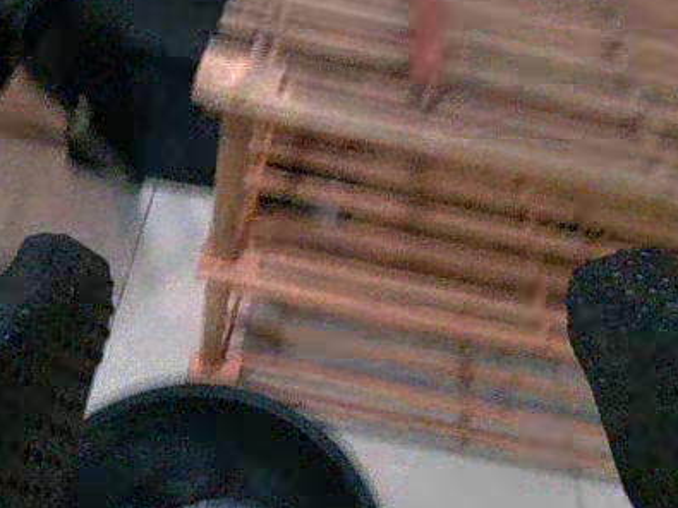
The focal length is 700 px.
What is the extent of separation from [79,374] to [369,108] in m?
0.351

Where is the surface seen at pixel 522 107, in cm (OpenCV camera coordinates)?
(12.5, -10.0, 47.5)

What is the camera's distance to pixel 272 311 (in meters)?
0.819

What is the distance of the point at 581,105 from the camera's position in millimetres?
465

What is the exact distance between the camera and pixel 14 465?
2.81 inches

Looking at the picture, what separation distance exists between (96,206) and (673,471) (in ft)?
2.854

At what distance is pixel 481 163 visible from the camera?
42.5 centimetres

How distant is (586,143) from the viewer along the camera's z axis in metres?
0.433

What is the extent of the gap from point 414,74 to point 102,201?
1.912ft

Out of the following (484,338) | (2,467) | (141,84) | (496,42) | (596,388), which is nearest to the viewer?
(2,467)

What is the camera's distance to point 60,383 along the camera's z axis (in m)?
0.083

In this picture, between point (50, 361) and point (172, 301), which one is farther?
point (172, 301)

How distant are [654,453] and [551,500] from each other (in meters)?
0.750

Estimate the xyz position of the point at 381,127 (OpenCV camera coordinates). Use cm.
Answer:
(2.5, -7.6, 41.5)

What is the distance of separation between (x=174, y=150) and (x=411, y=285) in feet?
1.349

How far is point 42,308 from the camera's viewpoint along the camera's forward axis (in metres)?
0.077

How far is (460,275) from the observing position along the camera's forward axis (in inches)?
25.34

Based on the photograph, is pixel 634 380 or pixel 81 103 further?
pixel 81 103

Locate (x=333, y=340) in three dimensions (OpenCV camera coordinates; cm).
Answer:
(-0.7, 10.0, 81.5)

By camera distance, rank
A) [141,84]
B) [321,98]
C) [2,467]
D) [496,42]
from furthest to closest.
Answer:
[141,84] > [496,42] > [321,98] > [2,467]

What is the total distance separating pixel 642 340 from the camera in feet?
0.280

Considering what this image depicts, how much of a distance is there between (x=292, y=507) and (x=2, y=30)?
1.400 feet

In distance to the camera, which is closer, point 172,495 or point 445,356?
point 172,495
